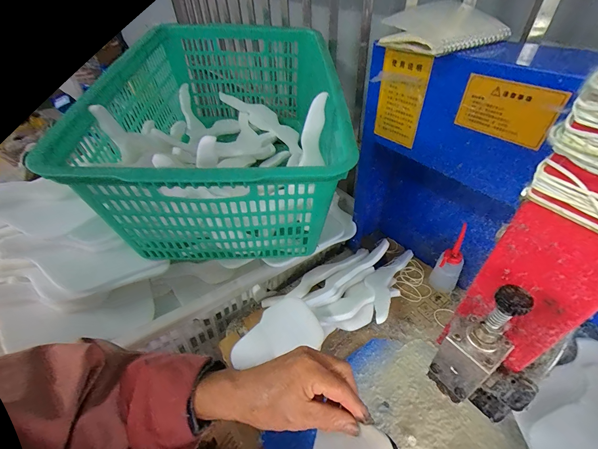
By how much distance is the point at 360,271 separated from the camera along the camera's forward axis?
1.989ft

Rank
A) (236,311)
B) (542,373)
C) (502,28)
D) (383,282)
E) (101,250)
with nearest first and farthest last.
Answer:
(542,373) → (502,28) → (101,250) → (383,282) → (236,311)

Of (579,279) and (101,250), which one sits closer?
(579,279)

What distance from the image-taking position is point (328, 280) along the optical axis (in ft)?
2.006

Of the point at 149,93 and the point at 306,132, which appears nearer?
the point at 306,132

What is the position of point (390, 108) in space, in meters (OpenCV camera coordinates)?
(0.146, -0.185, 0.433)

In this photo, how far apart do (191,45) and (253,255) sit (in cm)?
59.1

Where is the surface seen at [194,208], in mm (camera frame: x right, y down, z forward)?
(-146, -22, 381)

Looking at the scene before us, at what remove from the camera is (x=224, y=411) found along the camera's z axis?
263 mm

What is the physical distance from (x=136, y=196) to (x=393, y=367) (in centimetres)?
50.0

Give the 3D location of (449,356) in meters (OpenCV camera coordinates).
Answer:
(0.122, 0.107, 0.221)

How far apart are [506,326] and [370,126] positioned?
15.29 inches

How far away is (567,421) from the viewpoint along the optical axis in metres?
0.357

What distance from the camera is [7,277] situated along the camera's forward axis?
1.432 ft

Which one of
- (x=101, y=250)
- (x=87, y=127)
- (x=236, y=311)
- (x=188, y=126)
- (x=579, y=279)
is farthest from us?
(x=188, y=126)

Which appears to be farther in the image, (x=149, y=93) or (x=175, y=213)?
(x=149, y=93)

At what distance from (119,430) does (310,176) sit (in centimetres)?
34.3

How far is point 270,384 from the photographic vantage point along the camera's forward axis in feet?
0.863

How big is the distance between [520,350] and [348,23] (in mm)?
726

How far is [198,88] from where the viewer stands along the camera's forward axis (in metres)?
0.774

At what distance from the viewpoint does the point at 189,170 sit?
0.317 m

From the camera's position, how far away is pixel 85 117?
40.6cm

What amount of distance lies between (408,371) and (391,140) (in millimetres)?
400
